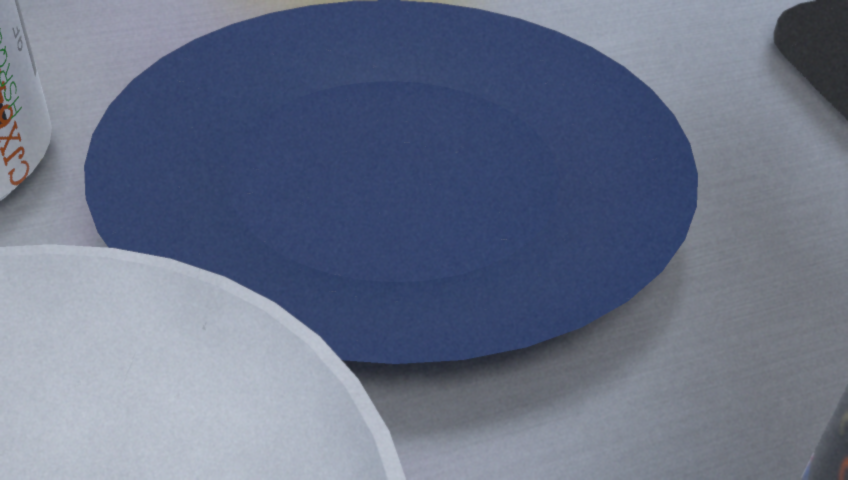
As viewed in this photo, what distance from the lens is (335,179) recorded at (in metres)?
0.288

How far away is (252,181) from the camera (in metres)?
0.286

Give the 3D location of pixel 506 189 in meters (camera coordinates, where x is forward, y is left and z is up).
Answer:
(0.287, -0.025, 0.015)

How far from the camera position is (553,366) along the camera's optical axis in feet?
0.785

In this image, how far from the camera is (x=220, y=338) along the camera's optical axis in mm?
202

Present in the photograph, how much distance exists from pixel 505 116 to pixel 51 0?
192mm

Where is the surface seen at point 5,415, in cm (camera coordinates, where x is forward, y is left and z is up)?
(20.7, 9.1, -3.8)

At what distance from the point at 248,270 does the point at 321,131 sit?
0.245ft

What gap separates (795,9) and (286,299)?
24.6cm

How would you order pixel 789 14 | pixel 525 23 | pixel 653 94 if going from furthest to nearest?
pixel 789 14, pixel 525 23, pixel 653 94

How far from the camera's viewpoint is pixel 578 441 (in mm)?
222

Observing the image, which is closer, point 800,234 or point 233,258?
point 233,258

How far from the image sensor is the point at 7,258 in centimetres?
20.4

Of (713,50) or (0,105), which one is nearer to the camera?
(0,105)

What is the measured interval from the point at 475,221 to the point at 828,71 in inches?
5.99

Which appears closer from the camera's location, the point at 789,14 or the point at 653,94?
the point at 653,94

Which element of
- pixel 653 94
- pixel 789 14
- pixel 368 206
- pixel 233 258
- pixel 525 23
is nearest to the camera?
pixel 233 258

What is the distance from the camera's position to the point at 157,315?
207 millimetres

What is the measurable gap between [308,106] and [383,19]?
0.051 meters

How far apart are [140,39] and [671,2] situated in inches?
8.39

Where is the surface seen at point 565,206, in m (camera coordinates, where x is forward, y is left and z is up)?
(0.280, -0.042, 0.010)

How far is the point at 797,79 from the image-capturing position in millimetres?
350

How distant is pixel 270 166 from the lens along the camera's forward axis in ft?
0.956
